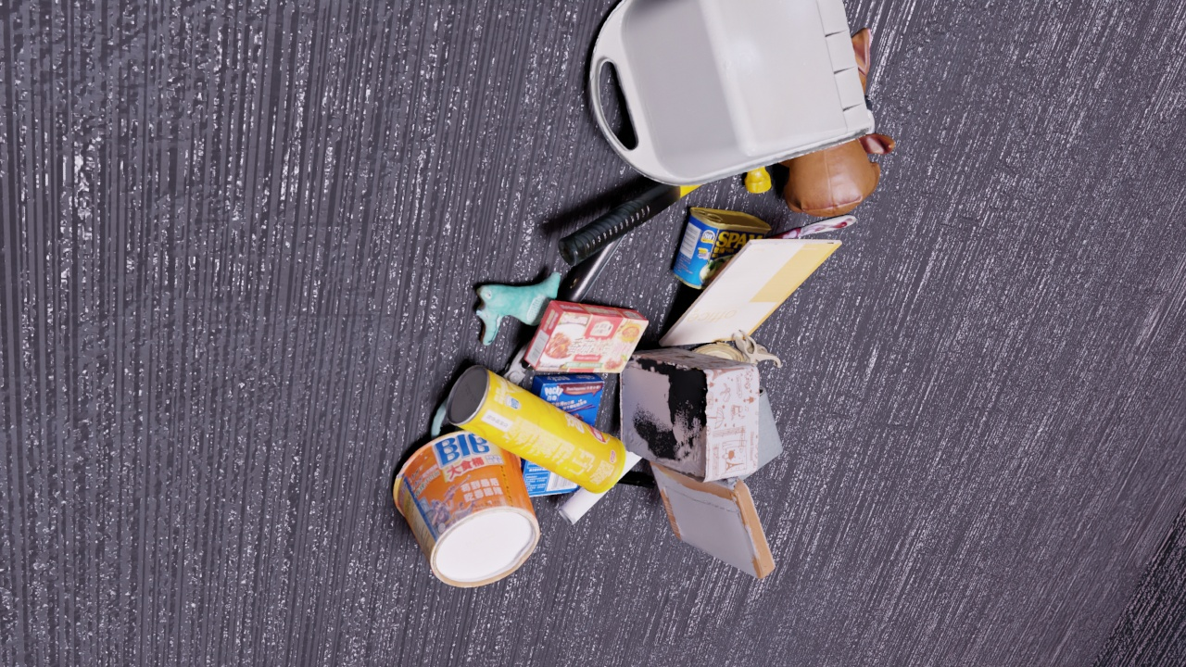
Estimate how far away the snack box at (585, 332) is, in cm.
96.0
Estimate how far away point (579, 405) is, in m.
1.013
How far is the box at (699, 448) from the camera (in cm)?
101.0
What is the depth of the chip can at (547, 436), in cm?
94.7
